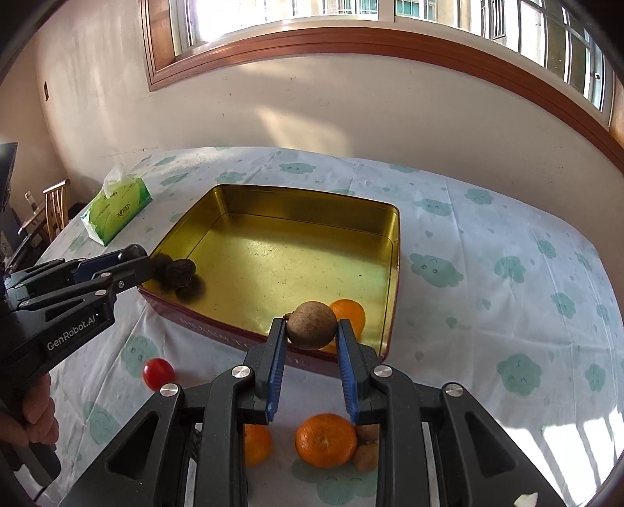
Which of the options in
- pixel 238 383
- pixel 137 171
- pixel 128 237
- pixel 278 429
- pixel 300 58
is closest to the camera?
pixel 238 383

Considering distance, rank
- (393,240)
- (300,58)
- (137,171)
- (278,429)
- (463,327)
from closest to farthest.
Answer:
(278,429) → (463,327) → (393,240) → (300,58) → (137,171)

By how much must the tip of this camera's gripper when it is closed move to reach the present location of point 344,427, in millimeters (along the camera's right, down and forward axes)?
(21, 69, 0)

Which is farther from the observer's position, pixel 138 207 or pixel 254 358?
pixel 138 207

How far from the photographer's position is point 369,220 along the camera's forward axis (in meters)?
0.270

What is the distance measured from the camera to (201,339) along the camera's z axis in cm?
20.3

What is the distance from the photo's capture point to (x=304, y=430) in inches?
5.06

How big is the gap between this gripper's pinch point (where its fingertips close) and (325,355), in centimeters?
2.8

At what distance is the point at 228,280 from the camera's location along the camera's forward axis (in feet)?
0.814

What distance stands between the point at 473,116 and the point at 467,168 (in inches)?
5.04

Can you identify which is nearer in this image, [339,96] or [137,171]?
[339,96]

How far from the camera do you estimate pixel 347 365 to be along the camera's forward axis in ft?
0.277

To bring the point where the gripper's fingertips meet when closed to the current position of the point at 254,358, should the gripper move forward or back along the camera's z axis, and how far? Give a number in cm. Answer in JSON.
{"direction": "back", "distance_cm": 4.3}

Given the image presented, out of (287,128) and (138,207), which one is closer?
(138,207)

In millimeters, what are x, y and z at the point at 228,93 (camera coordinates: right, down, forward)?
(-228, -476, 515)

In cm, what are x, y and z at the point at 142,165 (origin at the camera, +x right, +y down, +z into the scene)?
(-49.5, -29.4, 53.8)

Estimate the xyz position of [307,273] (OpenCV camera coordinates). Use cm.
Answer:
(-0.3, 0.9, 25.1)

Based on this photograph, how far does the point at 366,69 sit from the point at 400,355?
0.531 m

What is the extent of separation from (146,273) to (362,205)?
0.727 ft

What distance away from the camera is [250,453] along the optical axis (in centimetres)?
11.7

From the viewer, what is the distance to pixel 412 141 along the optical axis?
0.458 meters

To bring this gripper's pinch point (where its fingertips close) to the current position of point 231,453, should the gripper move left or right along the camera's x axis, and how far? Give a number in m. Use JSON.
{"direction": "left", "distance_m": 0.019}

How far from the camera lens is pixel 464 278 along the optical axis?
0.766 ft

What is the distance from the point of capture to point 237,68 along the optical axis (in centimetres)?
45.0

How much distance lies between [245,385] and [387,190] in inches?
14.08

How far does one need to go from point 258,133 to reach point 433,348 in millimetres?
650

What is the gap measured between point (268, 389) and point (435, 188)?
40.8 centimetres
